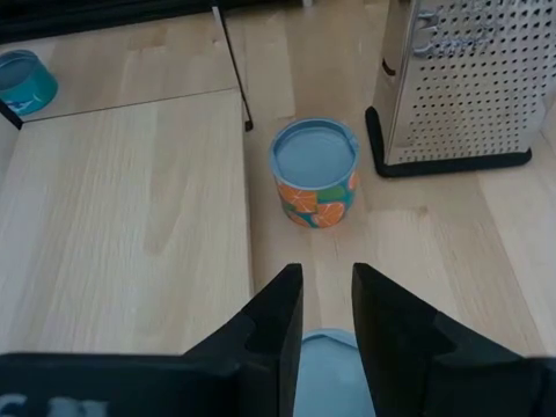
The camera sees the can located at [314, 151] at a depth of 27.2cm.
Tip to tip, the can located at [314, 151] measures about 8.3cm.
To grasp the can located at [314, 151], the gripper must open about 5.7cm.
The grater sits 22.9cm from the camera.
